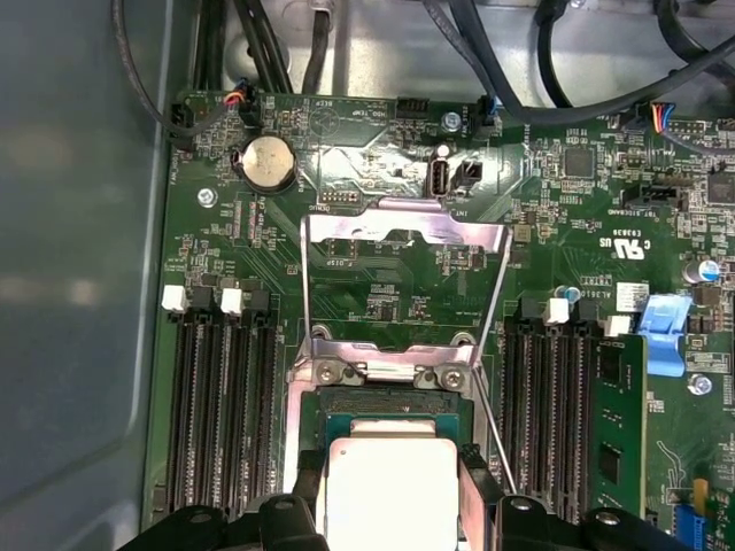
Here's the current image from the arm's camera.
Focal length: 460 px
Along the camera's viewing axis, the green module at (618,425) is 15.3 centimetres out.
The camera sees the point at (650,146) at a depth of 18.2 centimetres.
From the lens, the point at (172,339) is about 17.1 centimetres away.
